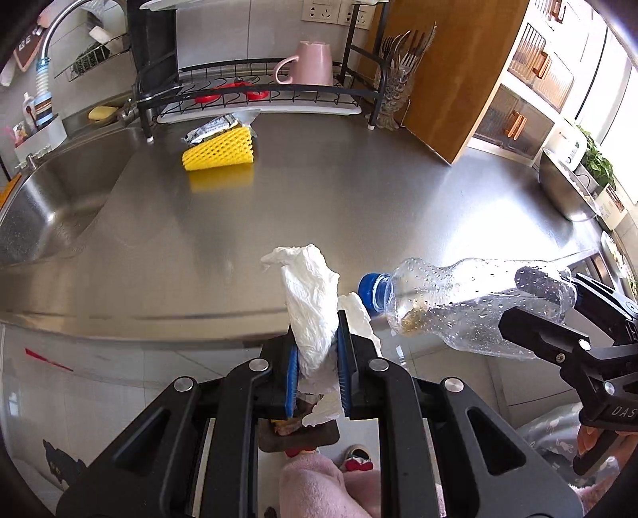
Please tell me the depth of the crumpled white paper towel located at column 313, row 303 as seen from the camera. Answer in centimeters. 9.7 cm
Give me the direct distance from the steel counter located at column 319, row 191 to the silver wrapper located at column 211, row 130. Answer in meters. 0.166 m
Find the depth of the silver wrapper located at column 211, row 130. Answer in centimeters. 26.7 cm
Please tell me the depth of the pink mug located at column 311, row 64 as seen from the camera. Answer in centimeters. 33.8 cm
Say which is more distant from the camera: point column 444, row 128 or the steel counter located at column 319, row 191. Point column 444, row 128
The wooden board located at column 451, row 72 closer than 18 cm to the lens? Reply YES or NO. NO
